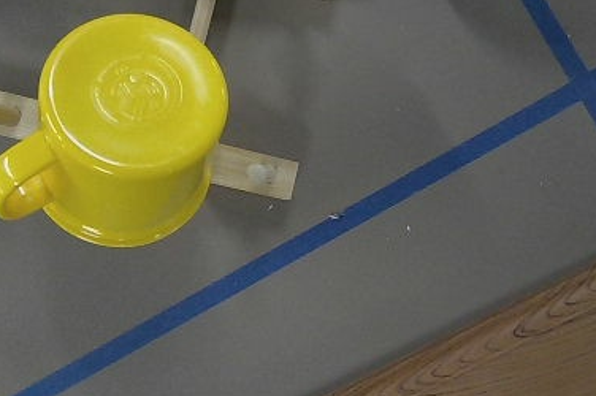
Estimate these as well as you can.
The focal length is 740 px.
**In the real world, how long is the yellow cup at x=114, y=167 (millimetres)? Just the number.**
94

